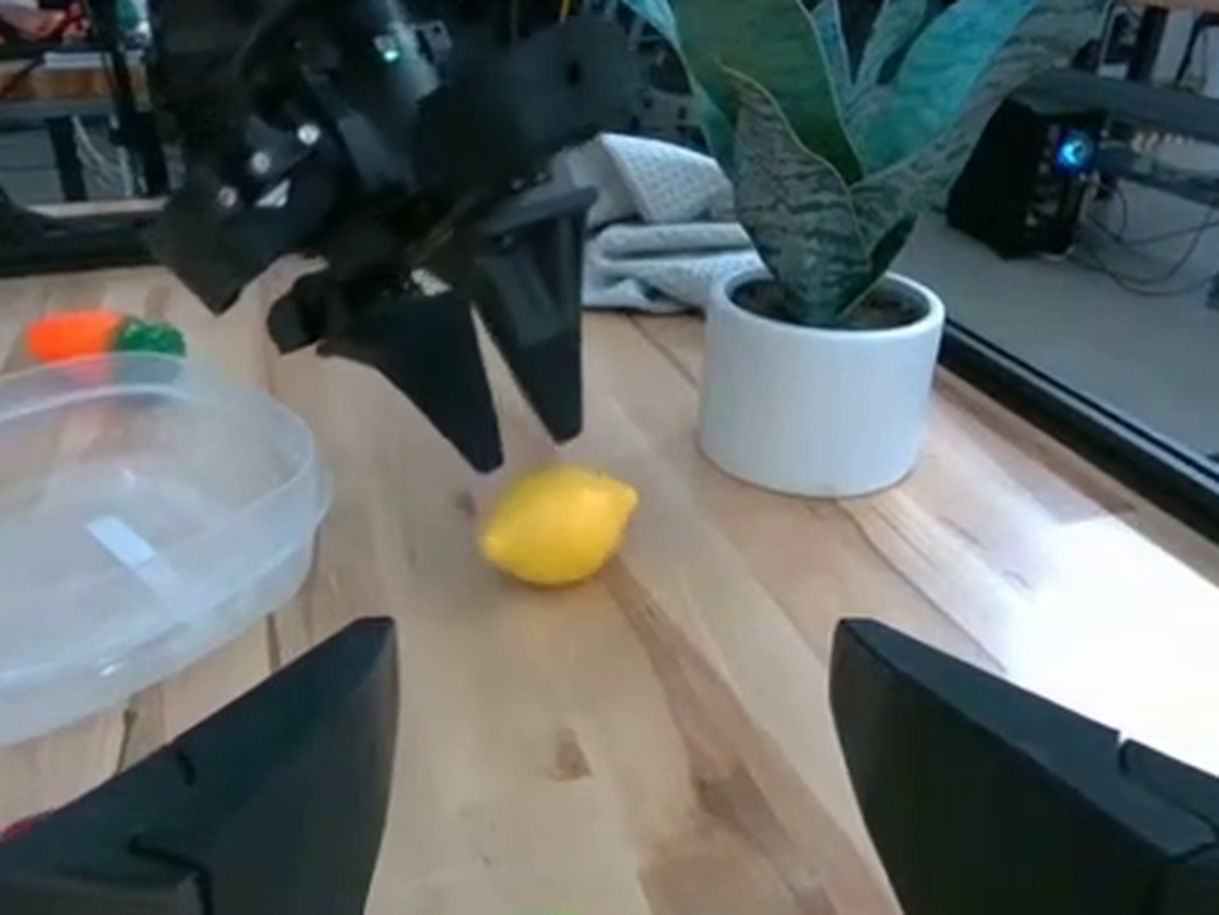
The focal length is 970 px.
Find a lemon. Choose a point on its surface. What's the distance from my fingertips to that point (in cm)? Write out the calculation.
Where the fingertips would meet: pixel (644, 658), depth ≈ 10.9 cm
Lemon: pixel (555, 529), depth ≈ 33.9 cm
Ahead = object depth - fingertip depth = 33.9 - 10.9 = 23.0 cm
Right of the fingertips ≈ -0.8 cm
Down from the fingertips ≈ -0.6 cm
Distance = sqrt(ahead^2 + right^2 + down^2) = sqrt(23.0^2 + (-0.8)^2 + (-0.6)^2) = 23.0 cm
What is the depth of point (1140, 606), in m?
0.35
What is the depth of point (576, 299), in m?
0.31
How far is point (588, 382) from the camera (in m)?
0.51
